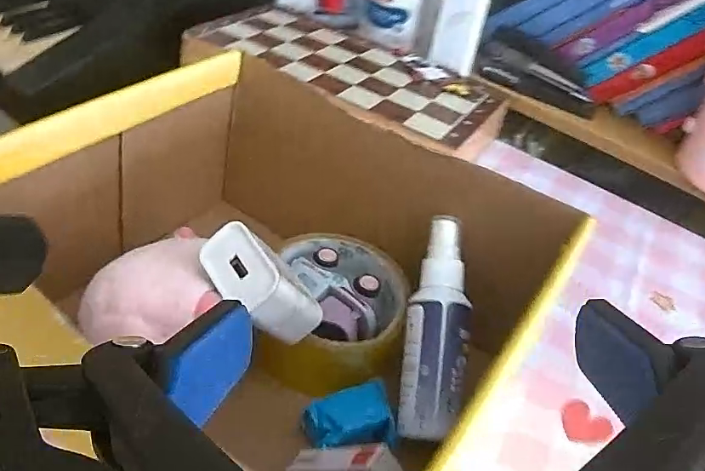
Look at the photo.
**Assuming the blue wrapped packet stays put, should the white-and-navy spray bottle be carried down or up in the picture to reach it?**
down

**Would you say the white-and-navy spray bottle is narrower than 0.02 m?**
Nope.

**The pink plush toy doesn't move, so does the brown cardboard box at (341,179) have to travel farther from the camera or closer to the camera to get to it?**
closer

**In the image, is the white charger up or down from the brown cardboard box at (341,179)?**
down

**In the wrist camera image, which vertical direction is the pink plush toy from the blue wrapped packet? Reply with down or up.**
up

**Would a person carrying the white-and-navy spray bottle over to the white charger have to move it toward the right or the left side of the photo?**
left

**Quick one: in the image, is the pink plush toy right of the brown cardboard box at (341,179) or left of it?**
left

